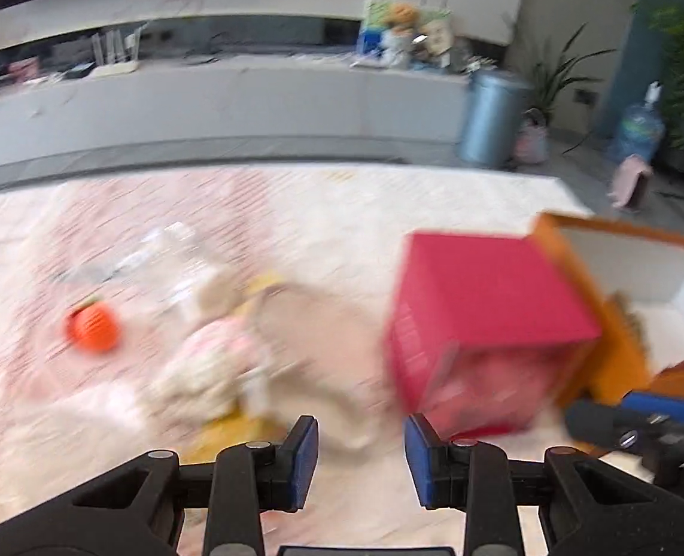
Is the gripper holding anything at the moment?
No, its jaws are open with nothing held between them.
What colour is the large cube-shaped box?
Pinkish red
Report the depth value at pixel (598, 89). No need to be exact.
about 205 cm
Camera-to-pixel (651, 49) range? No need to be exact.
about 186 cm
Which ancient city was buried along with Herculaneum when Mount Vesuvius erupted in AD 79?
Pompeii was buried along with Herculaneum in that eruption.
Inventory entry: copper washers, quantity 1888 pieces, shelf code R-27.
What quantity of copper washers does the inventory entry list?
The entry lists 1888 pieces of copper washers.
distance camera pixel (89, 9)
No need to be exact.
about 138 cm
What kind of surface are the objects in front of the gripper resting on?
A pale tabletop or cloth with pinkish patterning
